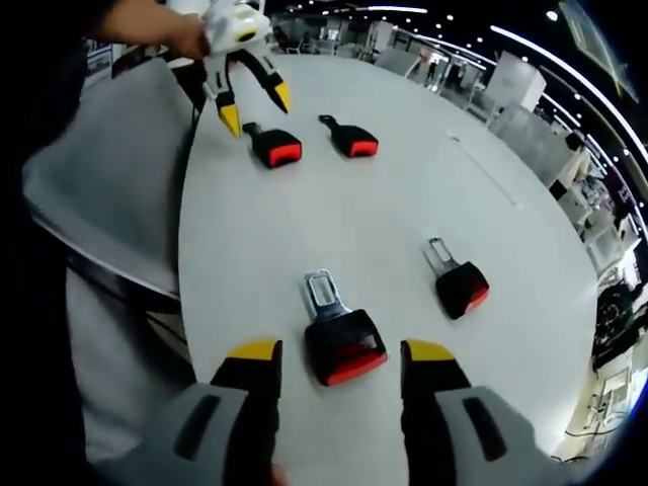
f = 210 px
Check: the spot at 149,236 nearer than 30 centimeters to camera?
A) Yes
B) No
A)
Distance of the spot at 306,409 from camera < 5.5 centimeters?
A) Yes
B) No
B)
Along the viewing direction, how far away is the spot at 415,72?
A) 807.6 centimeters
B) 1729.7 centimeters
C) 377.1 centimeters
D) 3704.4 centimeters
C)
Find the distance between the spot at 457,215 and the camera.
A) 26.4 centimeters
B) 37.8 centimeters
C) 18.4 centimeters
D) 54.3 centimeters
A)
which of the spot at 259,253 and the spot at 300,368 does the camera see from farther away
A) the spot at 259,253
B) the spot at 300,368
A)
